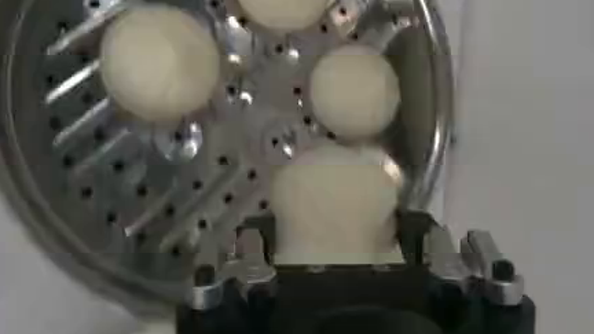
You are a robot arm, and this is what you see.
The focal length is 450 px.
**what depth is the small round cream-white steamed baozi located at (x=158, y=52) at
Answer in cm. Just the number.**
27

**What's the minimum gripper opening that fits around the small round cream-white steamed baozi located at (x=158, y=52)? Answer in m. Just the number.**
0.07

